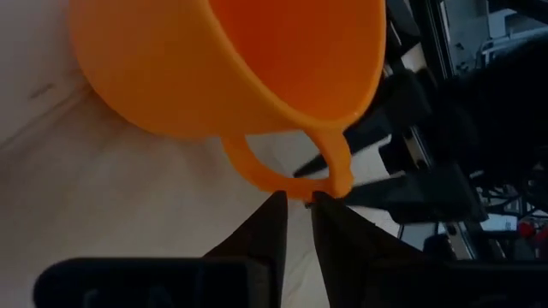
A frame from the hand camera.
Hey, if the robot just pushed the gripper straight forward, would it end up more than 3 cm off from the handle? (yes/no)
=> no
I need the image direction: is the handle up or down from the orange mug in this shot?
=> down
Is the orange mug farther right than the robot hand? (yes/no)
=> no
Taking the handle as the reference, is the orange mug closer or farther from the camera's point of view?
=> closer
